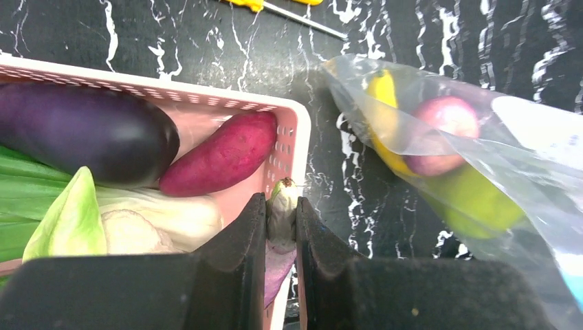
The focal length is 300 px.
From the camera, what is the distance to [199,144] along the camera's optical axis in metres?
0.28

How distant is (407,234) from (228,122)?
0.878 ft

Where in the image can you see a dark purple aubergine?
(89, 135)

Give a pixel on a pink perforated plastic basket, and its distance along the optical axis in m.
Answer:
[292,137], 0.236 m

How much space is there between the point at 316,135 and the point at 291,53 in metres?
0.09

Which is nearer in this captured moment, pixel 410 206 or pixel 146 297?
pixel 146 297

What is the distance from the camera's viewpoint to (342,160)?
335mm

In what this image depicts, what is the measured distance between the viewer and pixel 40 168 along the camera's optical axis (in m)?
0.22

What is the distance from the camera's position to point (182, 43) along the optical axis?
0.27 meters

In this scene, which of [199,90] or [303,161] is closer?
[199,90]

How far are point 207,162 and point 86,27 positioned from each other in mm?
155

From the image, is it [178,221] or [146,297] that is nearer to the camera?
[146,297]

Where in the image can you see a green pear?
(474, 199)

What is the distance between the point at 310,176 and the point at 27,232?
9.56 inches

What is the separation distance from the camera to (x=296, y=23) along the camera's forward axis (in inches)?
11.64

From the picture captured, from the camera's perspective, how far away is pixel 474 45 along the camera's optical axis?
35.6cm

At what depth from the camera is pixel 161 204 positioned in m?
0.26

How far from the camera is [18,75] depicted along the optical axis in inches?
7.94

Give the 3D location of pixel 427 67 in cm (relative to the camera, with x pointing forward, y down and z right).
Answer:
(34.4, -11.8, 16.5)

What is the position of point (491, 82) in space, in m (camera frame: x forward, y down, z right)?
(0.372, -0.109, 0.260)
